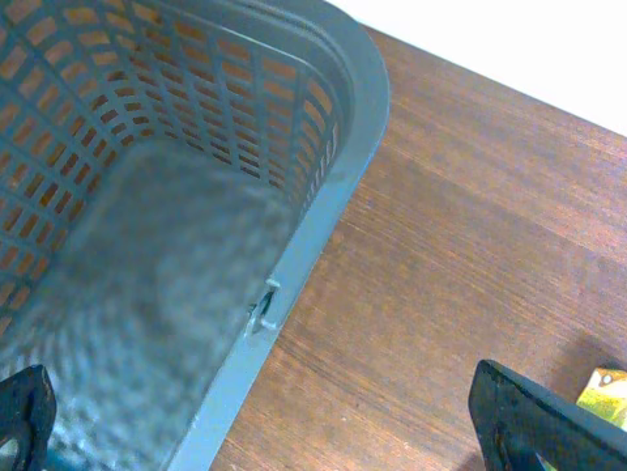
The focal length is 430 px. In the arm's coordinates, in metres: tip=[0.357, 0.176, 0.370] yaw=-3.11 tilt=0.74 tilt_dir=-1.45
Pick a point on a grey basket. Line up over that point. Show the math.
Grey basket: at (111, 148)
Where the gripper would land: (291, 364)
Gap right in the picture ~ -0.201 m
Gap up in the picture ~ 0.231 m
Picture right, in the arm's axes = (cos(yaw), sin(yaw)) = (cos(-3.11), sin(-3.11)) = (-1.000, -0.032)
Picture up, in the arm's axes = (-sin(yaw), cos(yaw)) = (0.032, -1.000)
Move = gap right * picture right + gap up * picture up = -0.201 * (-1.000, -0.032) + 0.231 * (0.032, -1.000) = (0.208, -0.225) m
Goal = tip + move = (0.357, 0.176) + (0.208, -0.225) = (0.565, -0.049) m
Distance to move = sqrt(0.208**2 + (-0.225)**2) = 0.306 m
Lined up before the move (within 0.02 m)? 0.306 >= 0.02, so no
